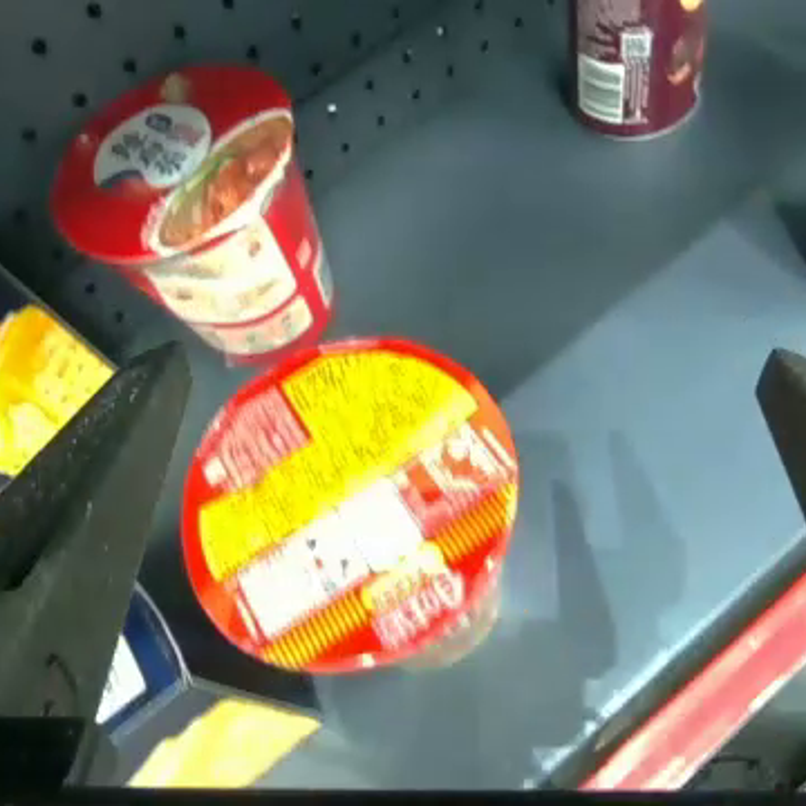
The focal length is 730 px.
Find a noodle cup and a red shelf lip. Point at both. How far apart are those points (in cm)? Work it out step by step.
Noodle cup: pixel (180, 202), depth ~ 27.2 cm
Red shelf lip: pixel (701, 715), depth ~ 26.4 cm
Offset across the image ~ 26.8 cm
Depth offset = 27.2 - 26.4 = 0.8 cm
Distance = sqrt(offset across the image**2 + depth offset**2) = sqrt(26.8**2 + 0.8**2) = 26.8 cm
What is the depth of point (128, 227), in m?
0.271
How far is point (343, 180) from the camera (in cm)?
40.4
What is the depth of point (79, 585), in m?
0.083
